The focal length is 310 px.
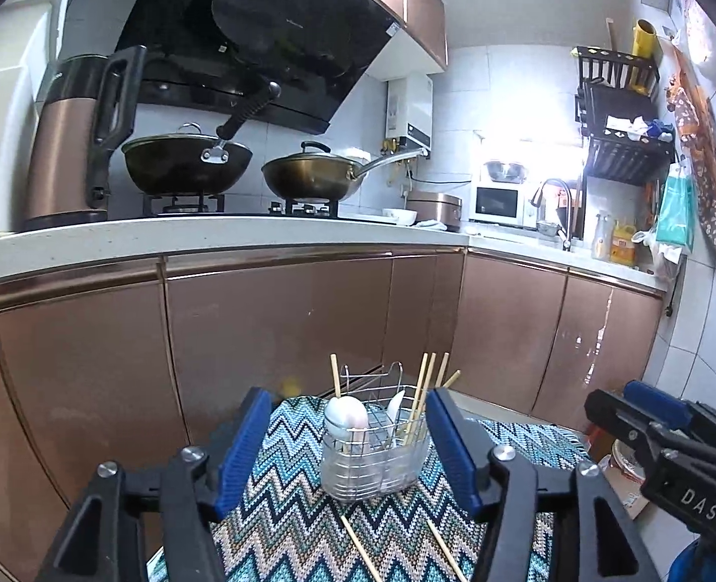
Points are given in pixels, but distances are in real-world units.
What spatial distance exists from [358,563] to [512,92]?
7.055 feet

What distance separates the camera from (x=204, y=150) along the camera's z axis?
501 millimetres

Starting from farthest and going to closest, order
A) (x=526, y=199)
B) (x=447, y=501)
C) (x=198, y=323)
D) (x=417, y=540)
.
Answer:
1. (x=526, y=199)
2. (x=198, y=323)
3. (x=447, y=501)
4. (x=417, y=540)

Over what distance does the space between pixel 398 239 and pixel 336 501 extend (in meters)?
0.61

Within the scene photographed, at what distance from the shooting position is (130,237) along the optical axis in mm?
296

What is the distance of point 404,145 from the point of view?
154.5cm

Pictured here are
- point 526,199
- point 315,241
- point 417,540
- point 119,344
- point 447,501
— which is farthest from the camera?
point 526,199

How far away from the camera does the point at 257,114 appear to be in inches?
36.81

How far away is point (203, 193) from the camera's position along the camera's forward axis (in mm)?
593

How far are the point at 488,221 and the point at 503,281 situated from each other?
2.081ft

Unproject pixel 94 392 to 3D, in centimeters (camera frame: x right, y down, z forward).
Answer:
(-34.5, 12.7, 27.9)

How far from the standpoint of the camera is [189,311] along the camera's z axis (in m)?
0.39

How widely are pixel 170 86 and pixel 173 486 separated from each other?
40.03 inches

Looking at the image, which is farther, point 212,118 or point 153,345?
point 212,118

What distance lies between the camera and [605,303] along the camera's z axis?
90.5 centimetres

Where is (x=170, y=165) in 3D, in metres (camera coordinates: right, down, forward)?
(-0.370, -0.258, 0.499)

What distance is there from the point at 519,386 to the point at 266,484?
116.7cm

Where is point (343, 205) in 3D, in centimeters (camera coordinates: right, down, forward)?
(-6.9, -40.9, 143.6)

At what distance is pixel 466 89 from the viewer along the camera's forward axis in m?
1.60

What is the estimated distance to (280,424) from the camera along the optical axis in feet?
1.58

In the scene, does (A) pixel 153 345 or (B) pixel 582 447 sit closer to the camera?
(A) pixel 153 345

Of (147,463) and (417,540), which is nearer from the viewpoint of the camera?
(417,540)

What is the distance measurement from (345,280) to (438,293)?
1.761 feet
